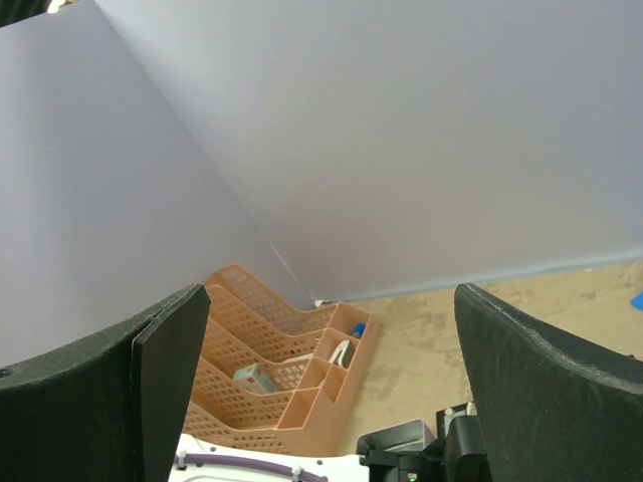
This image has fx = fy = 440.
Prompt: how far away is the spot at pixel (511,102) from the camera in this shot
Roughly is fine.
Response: approximately 27 in

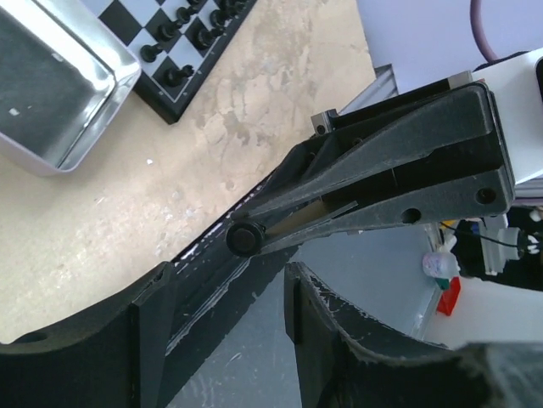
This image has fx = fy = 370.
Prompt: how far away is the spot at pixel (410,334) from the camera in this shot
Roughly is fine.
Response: approximately 32 in

